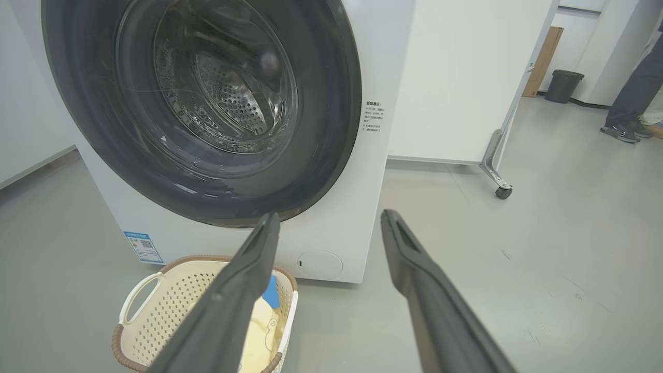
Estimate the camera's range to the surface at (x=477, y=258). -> 738 mm
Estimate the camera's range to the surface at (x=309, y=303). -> 599 mm
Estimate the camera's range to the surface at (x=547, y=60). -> 2507 mm
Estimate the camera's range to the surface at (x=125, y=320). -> 408 mm
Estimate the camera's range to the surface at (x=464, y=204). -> 956 mm
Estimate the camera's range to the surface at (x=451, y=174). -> 1148 mm
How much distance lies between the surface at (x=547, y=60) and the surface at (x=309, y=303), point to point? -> 3321 mm
